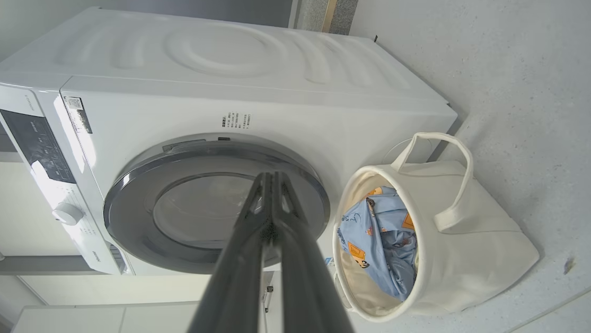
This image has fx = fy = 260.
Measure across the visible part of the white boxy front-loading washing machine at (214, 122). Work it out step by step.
Real size ≈ 66.4 cm
Endpoints: (199, 273), (225, 22)
Apparent size = √((225 - 199)² + (273 - 22)²) = 252 px
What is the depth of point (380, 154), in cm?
54.1
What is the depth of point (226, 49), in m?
0.575
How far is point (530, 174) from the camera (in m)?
0.399
